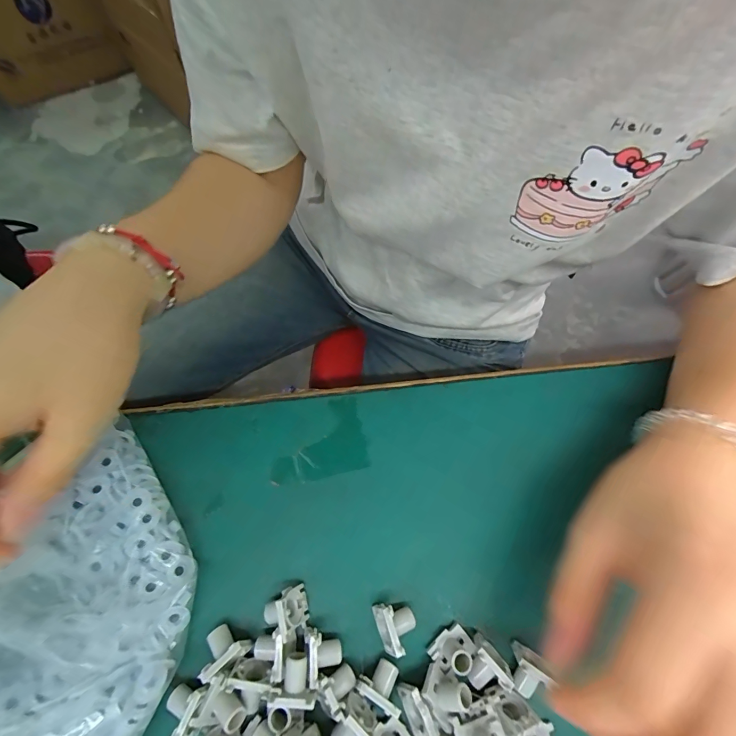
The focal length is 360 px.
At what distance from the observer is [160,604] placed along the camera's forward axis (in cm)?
17.4

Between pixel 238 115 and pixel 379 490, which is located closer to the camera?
pixel 379 490

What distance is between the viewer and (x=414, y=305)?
376 millimetres

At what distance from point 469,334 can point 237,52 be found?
1.038ft

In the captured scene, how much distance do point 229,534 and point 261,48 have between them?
0.944 feet

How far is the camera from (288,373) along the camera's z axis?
962 millimetres

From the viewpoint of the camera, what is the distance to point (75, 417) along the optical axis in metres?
0.159

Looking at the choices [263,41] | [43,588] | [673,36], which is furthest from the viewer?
[263,41]

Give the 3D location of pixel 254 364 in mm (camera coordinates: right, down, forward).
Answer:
(-147, -5, 468)

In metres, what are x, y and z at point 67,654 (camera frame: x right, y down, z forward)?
(-0.140, 0.133, 0.168)

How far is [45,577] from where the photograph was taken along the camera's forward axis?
0.606ft

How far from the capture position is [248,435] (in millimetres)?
220

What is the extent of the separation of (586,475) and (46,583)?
30.4 cm

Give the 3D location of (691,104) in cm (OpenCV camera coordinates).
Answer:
(13.4, -11.0, 15.0)

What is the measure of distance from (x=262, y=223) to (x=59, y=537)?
24.4 centimetres

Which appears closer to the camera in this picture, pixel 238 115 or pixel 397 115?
pixel 397 115

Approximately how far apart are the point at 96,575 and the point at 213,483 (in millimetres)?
67

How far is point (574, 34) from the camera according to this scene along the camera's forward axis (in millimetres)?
163

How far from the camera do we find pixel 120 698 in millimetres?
160

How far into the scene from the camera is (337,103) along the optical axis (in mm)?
221

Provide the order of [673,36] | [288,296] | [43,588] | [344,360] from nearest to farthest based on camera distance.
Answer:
[673,36] < [43,588] < [288,296] < [344,360]

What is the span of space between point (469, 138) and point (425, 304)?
169 mm
